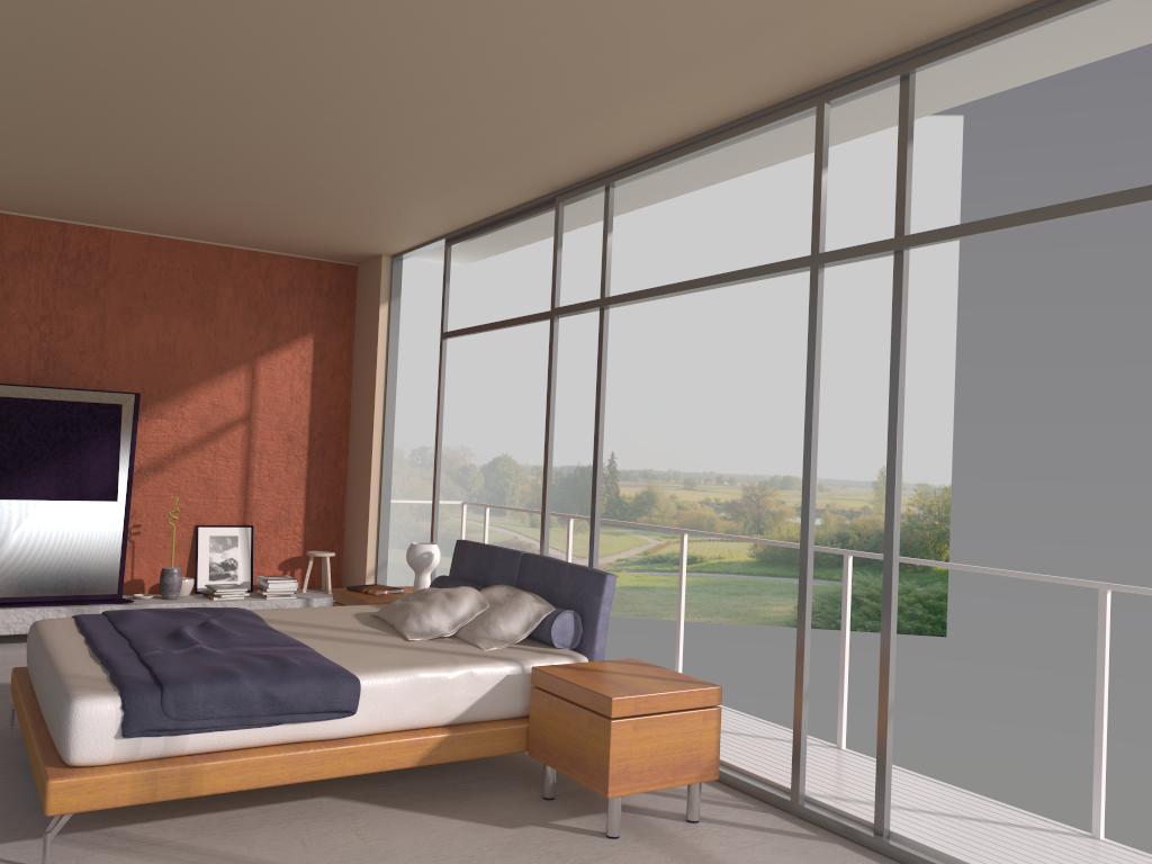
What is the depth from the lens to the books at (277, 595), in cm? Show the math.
Edge pixels: (260, 595), (296, 596)
Actual size across the line of sight ≈ 29.2 cm
Size in pixels = √((296 - 260)² + (596 - 595)²) = 36 px
Focal length ≈ 1000 px
Distance = focal length · actual size / size in pixels = 1000 · 29.2 / 36 = 811.1 cm
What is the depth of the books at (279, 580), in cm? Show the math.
Edge pixels: (257, 580), (295, 579)
Actual size across the line of sight ≈ 31.4 cm
Size in pixels = √((295 - 257)² + (580 - 579)²) = 38 px
Distance = focal length · actual size / size in pixels = 1000 · 31.4 / 38 = 826.3 cm
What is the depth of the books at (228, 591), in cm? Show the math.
Edge pixels: (206, 591), (247, 591)
Actual size across the line of sight ≈ 32.4 cm
Size in pixels = 247 - 206 = 41 px
Distance = focal length · actual size / size in pixels = 1000 · 32.4 / 41 = 790.2 cm
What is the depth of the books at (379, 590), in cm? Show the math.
Edge pixels: (347, 589), (404, 589)
Actual size across the line of sight ≈ 37.8 cm
Size in pixels = 404 - 347 = 57 px
Distance = focal length · actual size / size in pixels = 1000 · 37.8 / 57 = 663.2 cm
